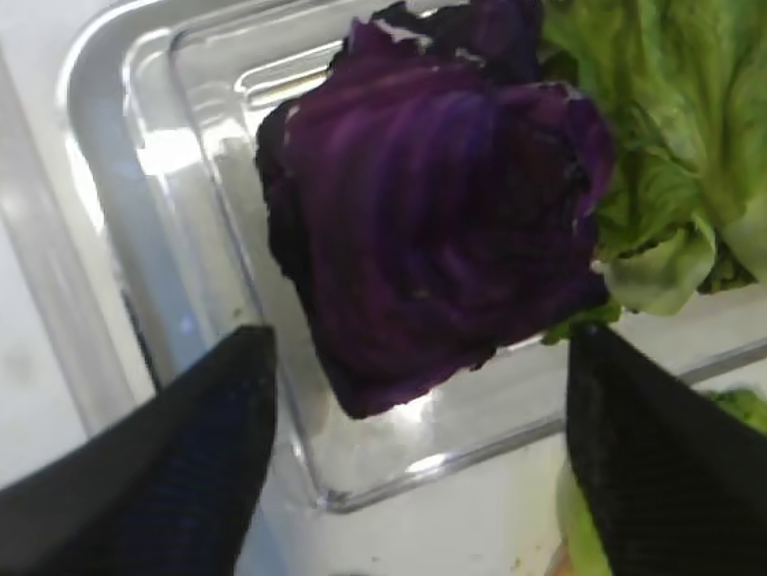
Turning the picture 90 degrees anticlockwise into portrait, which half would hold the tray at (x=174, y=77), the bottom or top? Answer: bottom
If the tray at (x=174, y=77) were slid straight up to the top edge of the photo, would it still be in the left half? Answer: yes
